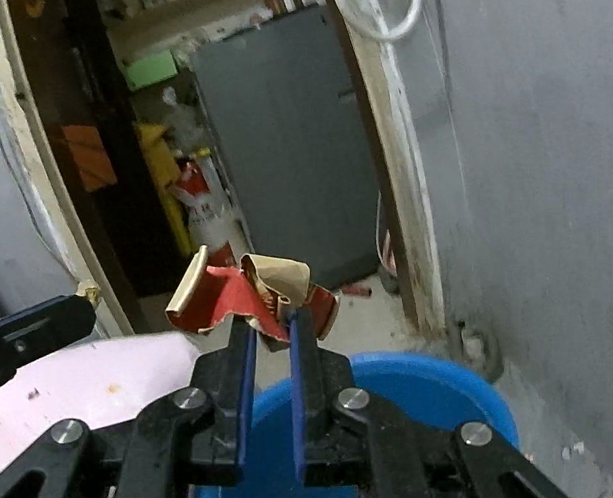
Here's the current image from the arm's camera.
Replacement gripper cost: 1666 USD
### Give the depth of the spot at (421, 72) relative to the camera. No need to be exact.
In this image, the depth of the spot at (421, 72) is roughly 704 mm.

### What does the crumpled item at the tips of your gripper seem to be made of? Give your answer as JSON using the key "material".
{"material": "cardboard or thick paper"}

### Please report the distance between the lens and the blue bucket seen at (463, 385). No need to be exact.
The distance from the camera to the blue bucket seen at (463, 385) comes out to 336 mm.

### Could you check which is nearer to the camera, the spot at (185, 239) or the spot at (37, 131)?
Between the spot at (37, 131) and the spot at (185, 239), the nearer to the camera turns out to be the spot at (37, 131).

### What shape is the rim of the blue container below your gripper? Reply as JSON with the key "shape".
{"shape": "round"}

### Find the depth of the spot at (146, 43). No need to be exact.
The image puts the spot at (146, 43) at a depth of 1672 mm.

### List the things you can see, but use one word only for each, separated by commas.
gripper, bucket, wall, doorway, shelf, floor

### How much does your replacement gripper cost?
The replacement gripper costs 1666 USD.

